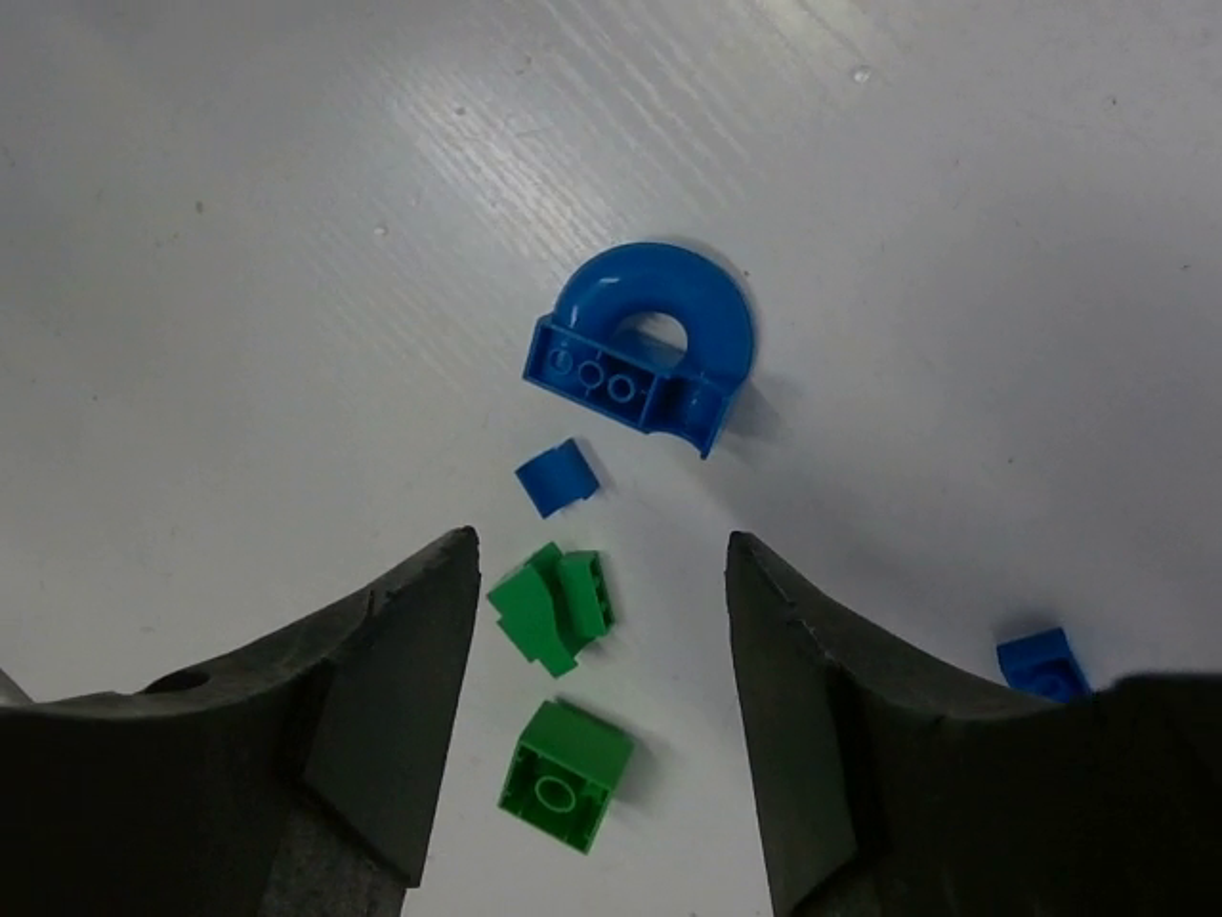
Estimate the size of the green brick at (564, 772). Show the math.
Real size ≈ 3.8 cm
Edges: (537, 827), (593, 716)
Size in pixels = √((593 - 537)² + (827 - 716)²) = 124 px
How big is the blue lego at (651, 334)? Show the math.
Real size ≈ 4.7 cm
Edges: (561, 293), (745, 377)
Size in pixels = √((745 - 561)² + (377 - 293)²) = 202 px
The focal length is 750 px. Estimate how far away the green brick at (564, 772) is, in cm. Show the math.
Depth = focal length × real size / size in pixels = 750 × 3.8 / 124 = 23.0 cm
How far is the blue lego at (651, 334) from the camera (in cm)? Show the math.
Depth = focal length × real size / size in pixels = 750 × 4.7 / 202 = 17.5 cm
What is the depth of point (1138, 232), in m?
0.144
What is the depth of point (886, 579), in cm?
18.7
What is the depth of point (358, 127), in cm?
19.2
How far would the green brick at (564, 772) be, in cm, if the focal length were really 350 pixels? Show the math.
Depth = focal length × real size / size in pixels = 350 × 3.8 / 124 = 10.7 cm
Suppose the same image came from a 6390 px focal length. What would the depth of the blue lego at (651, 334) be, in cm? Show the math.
Depth = focal length × real size / size in pixels = 6390 × 4.7 / 202 = 148.7 cm
